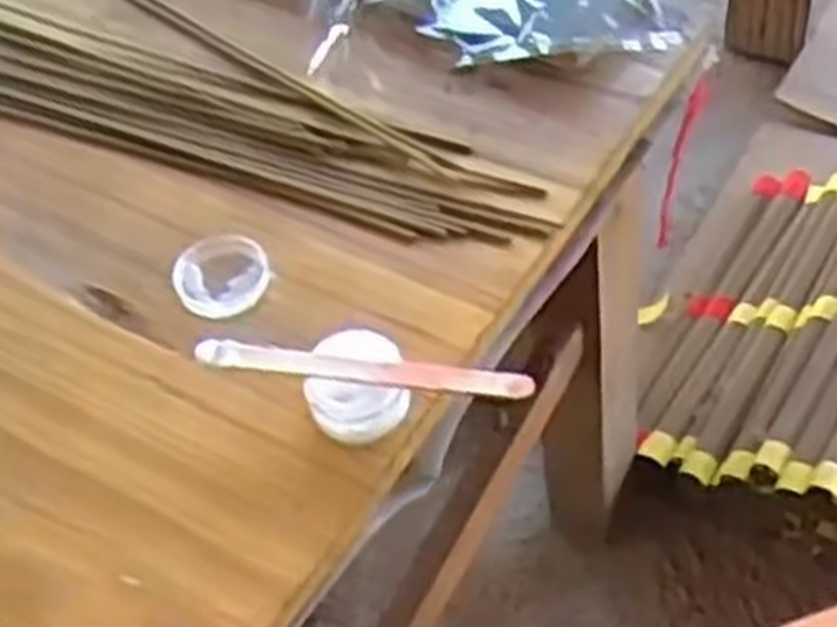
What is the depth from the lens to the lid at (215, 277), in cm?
51.9
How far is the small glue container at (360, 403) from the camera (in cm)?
46.7
